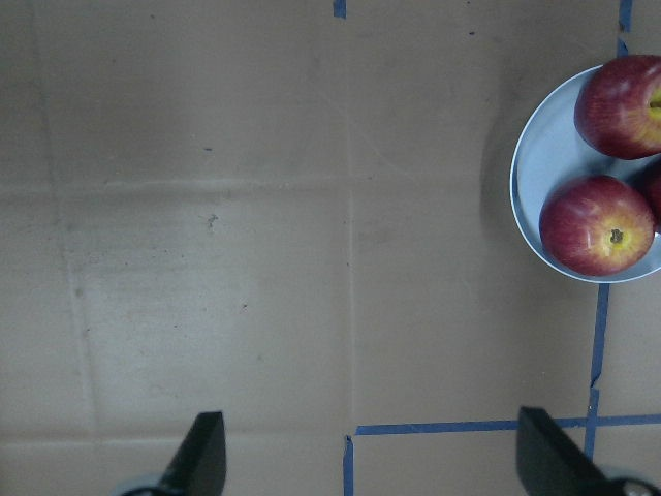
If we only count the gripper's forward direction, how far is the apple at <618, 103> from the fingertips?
Projected onto the approach axis, the distance from the fingertips to the apple at <618, 103> comes to 20.1 centimetres.
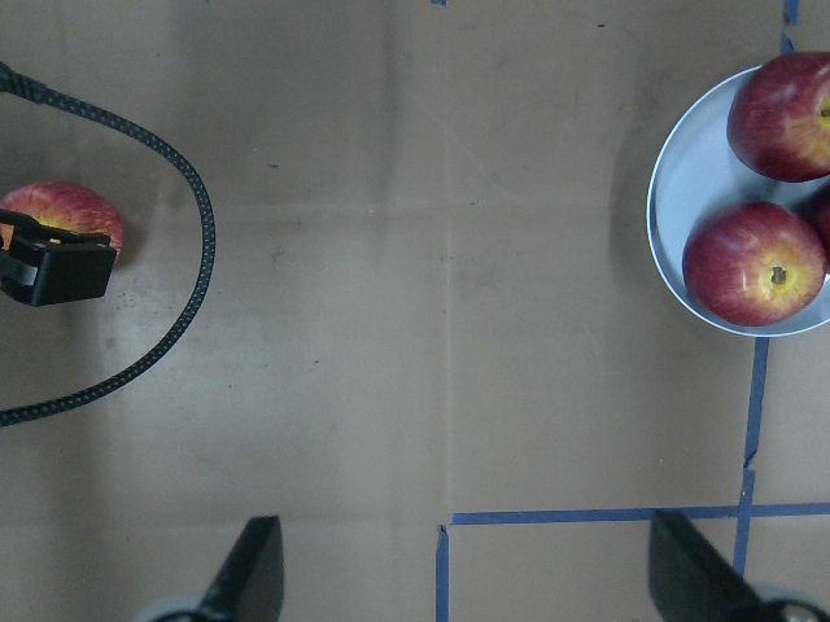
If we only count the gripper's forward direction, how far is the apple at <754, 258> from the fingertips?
Projected onto the approach axis, the distance from the fingertips to the apple at <754, 258> comes to 21.5 centimetres.
